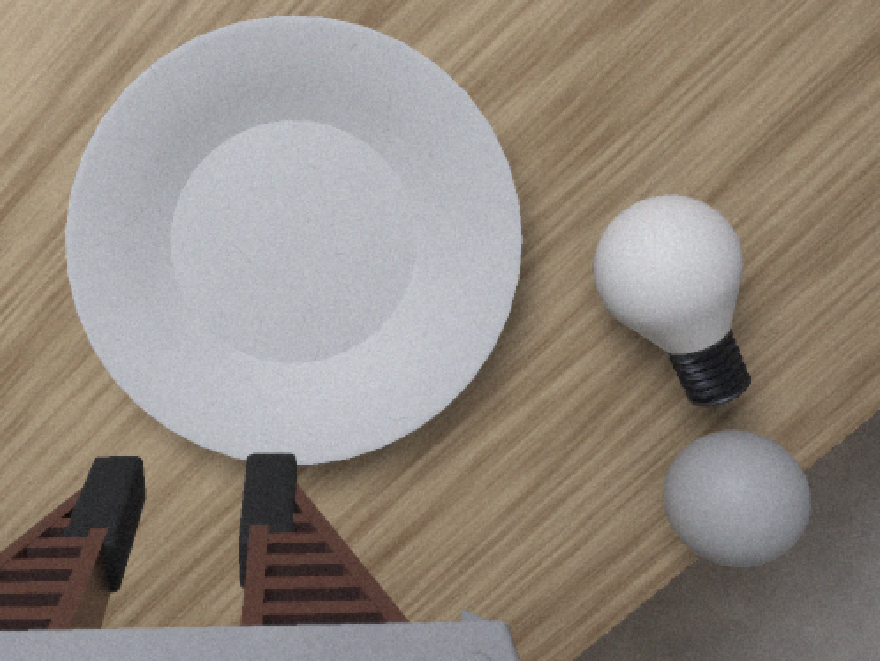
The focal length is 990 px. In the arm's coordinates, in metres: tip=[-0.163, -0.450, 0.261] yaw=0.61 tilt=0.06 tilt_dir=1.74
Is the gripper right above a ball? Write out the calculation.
Ball: pixel (737, 499)
Going straight down, the gripper lands at: (240, 211)
Error right in the image: about 0.191 m
Error up in the image: about -0.110 m
Image right, in the arm's axes = (cos(yaw), sin(yaw)) = (cos(0.61), sin(0.61)) = (0.820, 0.573)
Image up, in the arm's axes = (-sin(yaw), cos(yaw)) = (-0.573, 0.820)
Move = error right * image right + error up * image up = 0.191 * (0.820, 0.573) + (-0.110) * (-0.573, 0.820) = (0.220, 0.019) m
Goal = tip + move = (-0.163, -0.450) + (0.220, 0.019) = (0.057, -0.431) m
Distance to move = sqrt(0.220^2 + 0.019^2) = 0.221 m
Lined up (within 0.02 m)? 0.221 >= 0.02, so no
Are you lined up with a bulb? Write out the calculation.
Bulb: pixel (677, 290)
Going straight down, the gripper lands at: (240, 211)
Error right in the image: about 0.159 m
Error up in the image: about -0.024 m
Image right, in the arm's axes = (cos(yaw), sin(yaw)) = (cos(0.61), sin(0.61)) = (0.820, 0.573)
Image up, in the arm's axes = (-sin(yaw), cos(yaw)) = (-0.573, 0.820)
Move = error right * image right + error up * image up = 0.159 * (0.820, 0.573) + (-0.024) * (-0.573, 0.820) = (0.144, 0.071) m
Goal = tip + move = (-0.163, -0.450) + (0.144, 0.071) = (-0.019, -0.379) m
Distance to move = sqrt(0.144^2 + 0.071^2) = 0.161 m
Lined up (within 0.02 m)? 0.161 >= 0.02, so no
